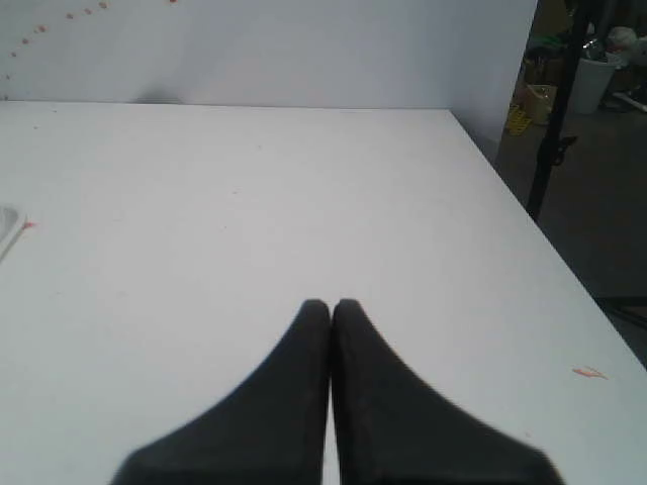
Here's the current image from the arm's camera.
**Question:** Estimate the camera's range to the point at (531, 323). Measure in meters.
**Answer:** 0.384 meters

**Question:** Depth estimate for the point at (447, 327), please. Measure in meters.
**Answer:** 0.374 meters

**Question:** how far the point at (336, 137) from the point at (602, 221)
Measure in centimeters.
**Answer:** 167.1 centimeters

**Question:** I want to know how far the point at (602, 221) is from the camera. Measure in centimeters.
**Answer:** 193.6 centimeters

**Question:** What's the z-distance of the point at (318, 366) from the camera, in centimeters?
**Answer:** 8.5 centimeters

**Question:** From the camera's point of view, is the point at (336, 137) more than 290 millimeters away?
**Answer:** yep

